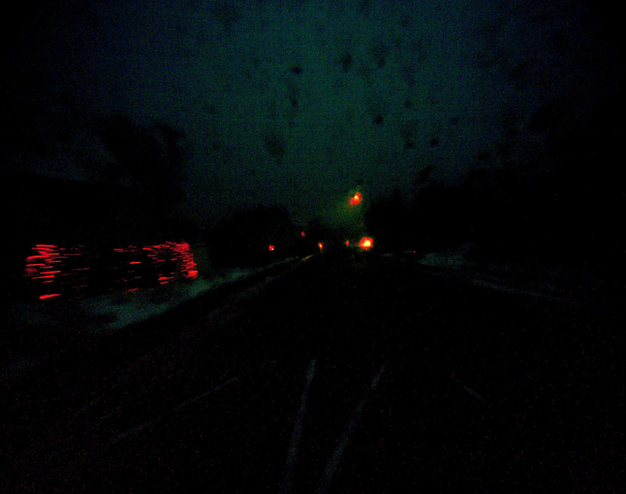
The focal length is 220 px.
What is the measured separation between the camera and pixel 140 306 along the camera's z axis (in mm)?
6164

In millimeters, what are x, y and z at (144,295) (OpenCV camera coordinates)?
(-5539, 1505, 7190)

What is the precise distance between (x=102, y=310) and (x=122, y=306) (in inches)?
15.7

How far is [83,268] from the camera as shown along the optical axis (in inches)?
252

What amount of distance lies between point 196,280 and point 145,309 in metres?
4.34

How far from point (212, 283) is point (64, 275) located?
14.3 ft

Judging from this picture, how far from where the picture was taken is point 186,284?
8.14m

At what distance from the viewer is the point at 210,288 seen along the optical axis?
28.6ft

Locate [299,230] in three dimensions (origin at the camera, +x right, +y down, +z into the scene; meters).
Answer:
(-4.12, -5.38, 62.61)

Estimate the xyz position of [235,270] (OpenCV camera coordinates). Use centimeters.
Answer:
(-625, 166, 1745)

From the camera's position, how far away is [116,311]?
5498 mm

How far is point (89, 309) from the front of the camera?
5542 millimetres

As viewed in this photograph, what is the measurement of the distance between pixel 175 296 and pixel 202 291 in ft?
3.33

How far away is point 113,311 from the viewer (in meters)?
5.46

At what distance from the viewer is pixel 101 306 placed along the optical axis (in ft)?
18.9

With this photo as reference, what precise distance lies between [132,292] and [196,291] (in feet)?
7.06

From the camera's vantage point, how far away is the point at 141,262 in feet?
26.8

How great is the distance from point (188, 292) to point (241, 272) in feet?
28.2
